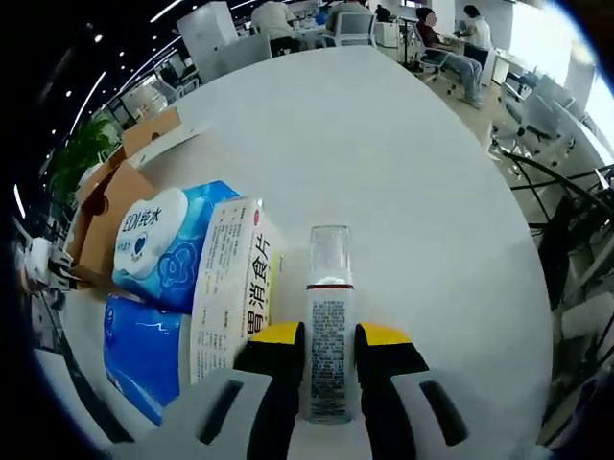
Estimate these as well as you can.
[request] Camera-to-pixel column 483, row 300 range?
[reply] 111 mm
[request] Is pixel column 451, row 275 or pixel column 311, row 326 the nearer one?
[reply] Pixel column 311, row 326
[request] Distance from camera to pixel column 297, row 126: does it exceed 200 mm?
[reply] Yes
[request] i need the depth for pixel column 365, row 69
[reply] 331 mm
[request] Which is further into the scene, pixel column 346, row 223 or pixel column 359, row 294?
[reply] Pixel column 346, row 223
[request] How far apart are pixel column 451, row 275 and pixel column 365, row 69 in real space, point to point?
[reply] 450 mm
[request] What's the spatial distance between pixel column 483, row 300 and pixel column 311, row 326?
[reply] 129 mm
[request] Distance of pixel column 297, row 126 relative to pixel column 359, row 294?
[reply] 219 mm
